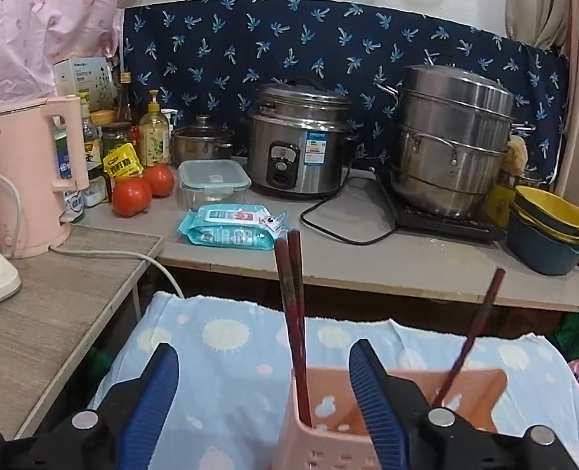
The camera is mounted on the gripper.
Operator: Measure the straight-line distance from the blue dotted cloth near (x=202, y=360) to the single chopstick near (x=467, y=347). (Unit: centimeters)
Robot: 29.6 cm
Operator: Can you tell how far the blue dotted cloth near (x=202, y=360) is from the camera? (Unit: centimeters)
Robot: 40.8 cm
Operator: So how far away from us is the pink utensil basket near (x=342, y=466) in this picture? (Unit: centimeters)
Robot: 20.9 cm
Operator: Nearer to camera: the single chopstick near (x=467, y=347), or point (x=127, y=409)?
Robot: point (x=127, y=409)
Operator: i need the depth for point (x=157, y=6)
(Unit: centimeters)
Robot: 90.6 cm
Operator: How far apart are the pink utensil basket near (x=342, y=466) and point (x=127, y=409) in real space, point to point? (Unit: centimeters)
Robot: 19.1 cm
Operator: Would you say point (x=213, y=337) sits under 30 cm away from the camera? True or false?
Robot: false
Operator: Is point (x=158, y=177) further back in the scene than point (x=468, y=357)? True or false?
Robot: true
